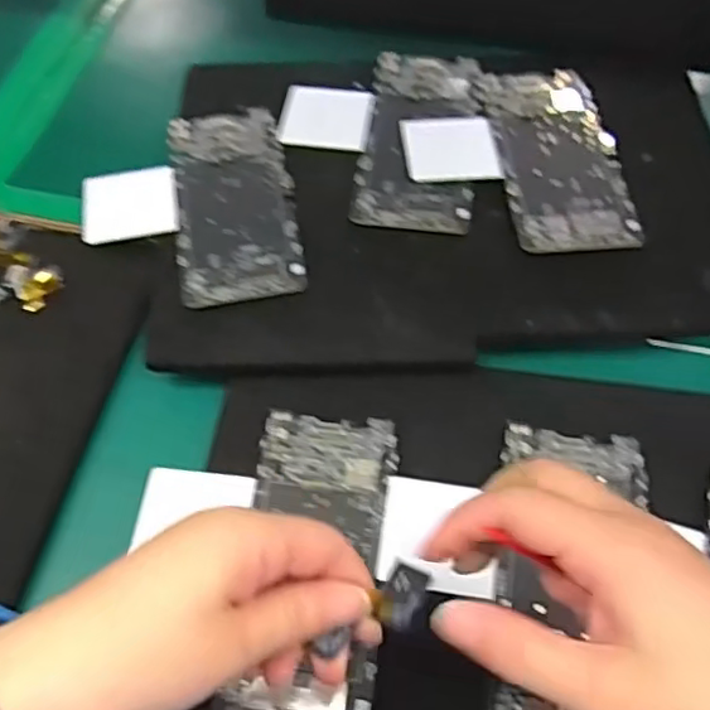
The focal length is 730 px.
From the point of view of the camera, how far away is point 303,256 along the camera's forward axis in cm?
43.9

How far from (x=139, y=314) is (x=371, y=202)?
0.512 ft

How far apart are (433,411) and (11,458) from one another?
0.234 m

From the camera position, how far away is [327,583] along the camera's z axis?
0.849 feet

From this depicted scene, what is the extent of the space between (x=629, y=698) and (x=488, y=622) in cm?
4.6

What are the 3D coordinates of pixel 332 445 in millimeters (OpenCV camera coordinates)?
(-12, 49, 394)

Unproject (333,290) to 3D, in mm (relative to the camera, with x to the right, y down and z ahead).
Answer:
(-13, -37, 427)

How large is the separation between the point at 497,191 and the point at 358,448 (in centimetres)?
18.6

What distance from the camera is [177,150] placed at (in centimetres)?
48.2

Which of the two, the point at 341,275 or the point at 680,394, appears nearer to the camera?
the point at 680,394

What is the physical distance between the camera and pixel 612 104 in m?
0.495

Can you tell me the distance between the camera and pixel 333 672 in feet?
0.852

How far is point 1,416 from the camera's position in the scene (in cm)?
41.5

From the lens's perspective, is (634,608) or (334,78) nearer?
(634,608)

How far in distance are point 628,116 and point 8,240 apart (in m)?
0.413

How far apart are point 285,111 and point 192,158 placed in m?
0.073

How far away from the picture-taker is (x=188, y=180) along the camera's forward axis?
18.53 inches

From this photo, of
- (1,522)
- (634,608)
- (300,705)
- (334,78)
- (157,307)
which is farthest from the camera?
(334,78)

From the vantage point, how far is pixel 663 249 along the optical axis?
431 millimetres

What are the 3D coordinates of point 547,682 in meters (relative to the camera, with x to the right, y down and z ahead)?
(0.059, 0.100, 0.222)

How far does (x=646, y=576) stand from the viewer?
22.1 centimetres

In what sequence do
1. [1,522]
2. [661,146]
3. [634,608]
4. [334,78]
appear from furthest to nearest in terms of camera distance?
[334,78]
[661,146]
[1,522]
[634,608]

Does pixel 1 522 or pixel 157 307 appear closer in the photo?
pixel 1 522
